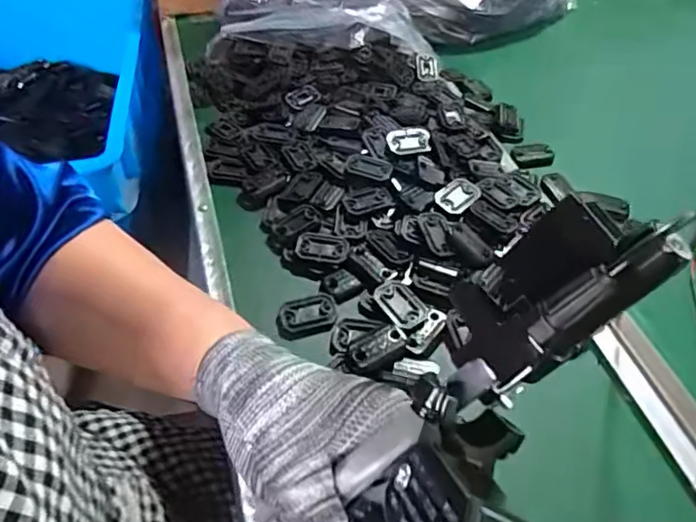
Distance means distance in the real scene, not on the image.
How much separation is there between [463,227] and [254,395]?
26.7cm

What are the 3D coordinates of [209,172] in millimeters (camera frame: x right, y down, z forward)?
(-127, -84, 542)

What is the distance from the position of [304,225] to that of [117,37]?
0.661 m

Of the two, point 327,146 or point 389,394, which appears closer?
point 389,394

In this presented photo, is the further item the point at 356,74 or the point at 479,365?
the point at 356,74

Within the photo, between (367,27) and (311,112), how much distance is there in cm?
11.5

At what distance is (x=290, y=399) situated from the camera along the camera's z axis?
0.869 ft

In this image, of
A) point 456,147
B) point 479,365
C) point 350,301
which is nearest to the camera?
point 479,365

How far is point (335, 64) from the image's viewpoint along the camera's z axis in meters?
0.627

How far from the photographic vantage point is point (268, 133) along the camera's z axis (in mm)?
567

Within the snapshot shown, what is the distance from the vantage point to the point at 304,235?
0.485 m

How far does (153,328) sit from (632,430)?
1.049ft

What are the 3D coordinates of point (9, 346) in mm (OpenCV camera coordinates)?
(-139, 33, 256)

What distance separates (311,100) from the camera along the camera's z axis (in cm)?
60.5

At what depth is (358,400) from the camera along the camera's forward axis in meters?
0.260

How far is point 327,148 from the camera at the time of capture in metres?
0.548

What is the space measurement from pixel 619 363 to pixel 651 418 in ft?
0.133

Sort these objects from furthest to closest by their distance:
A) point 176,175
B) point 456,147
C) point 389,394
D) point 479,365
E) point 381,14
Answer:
point 176,175 → point 381,14 → point 456,147 → point 389,394 → point 479,365

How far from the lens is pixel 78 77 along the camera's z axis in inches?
38.56

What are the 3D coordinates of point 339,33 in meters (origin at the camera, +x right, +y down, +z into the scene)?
(-0.009, -0.250, 0.617)

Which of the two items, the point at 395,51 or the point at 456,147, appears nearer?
the point at 456,147

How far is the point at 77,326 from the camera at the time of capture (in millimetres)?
339

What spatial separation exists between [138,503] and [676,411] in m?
0.365
